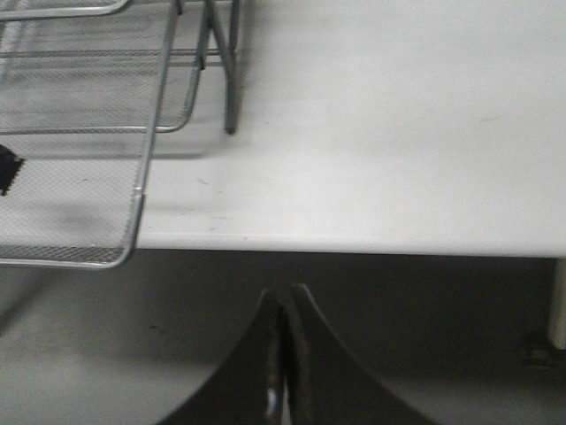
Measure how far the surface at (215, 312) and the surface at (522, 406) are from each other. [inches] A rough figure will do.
28 in
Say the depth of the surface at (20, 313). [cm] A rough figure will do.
121 cm
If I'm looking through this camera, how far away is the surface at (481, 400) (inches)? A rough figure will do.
37 in
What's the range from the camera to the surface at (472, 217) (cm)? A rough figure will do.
37 cm
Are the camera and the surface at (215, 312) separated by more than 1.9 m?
no
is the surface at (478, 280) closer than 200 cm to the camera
yes
